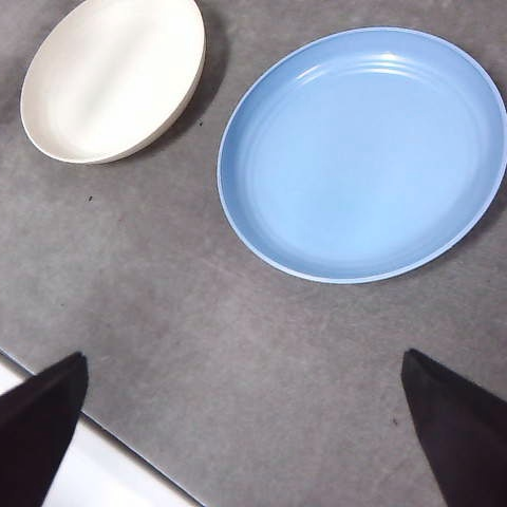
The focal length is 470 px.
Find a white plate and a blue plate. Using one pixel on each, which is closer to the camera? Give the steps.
White plate: pixel (113, 76), depth ≈ 47.1 cm
Blue plate: pixel (364, 150), depth ≈ 35.3 cm
Depths: 35.3 < 47.1
Closer to the camera: blue plate
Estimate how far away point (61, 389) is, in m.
0.106
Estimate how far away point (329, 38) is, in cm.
37.4
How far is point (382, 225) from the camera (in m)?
0.330
